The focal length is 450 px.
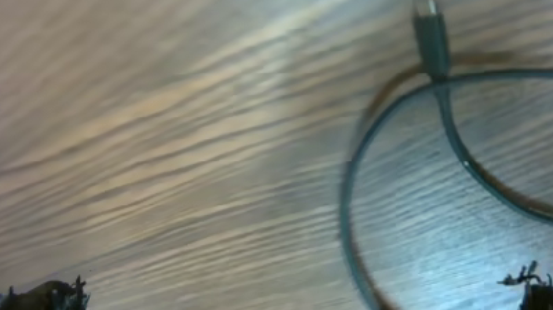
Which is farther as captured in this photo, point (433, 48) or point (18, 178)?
point (18, 178)

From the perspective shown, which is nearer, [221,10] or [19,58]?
[221,10]

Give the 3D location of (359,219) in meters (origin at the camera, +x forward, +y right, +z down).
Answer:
(0.223, 0.042, 0.032)

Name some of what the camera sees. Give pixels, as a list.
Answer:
- blurred strand (346, 196)

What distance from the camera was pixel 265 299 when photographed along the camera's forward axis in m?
0.257

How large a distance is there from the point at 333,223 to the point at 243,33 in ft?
0.338

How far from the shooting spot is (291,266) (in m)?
0.244

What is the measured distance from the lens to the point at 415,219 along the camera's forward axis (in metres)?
0.214

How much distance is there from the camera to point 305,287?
24.6 cm

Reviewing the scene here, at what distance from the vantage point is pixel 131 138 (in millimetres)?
243

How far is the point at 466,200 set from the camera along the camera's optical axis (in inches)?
8.01

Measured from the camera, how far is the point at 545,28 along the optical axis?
169mm

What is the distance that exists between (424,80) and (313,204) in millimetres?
82

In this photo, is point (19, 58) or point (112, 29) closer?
point (112, 29)

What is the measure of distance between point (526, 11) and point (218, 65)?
0.135 m

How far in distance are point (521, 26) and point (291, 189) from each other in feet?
0.415

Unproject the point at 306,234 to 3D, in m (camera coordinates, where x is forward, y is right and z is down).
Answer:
(0.234, 0.016, 0.042)

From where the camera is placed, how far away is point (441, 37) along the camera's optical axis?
178 millimetres
